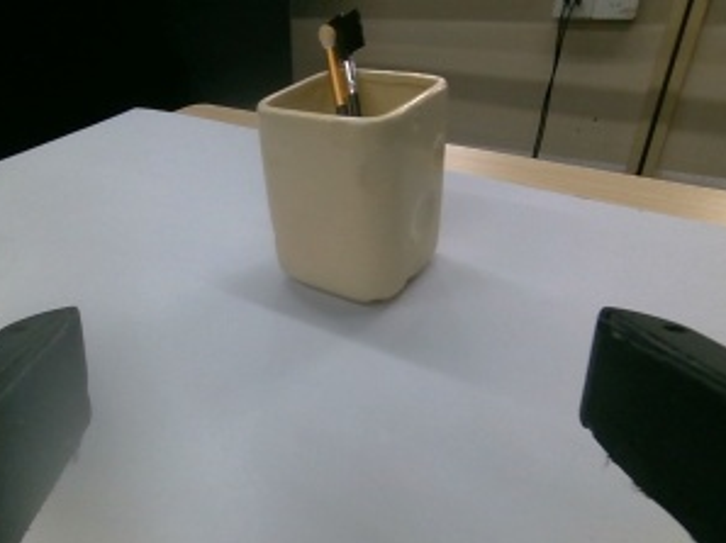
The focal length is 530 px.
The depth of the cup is 26 centimeters.
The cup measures 10 centimeters across.
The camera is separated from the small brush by 31 centimeters.
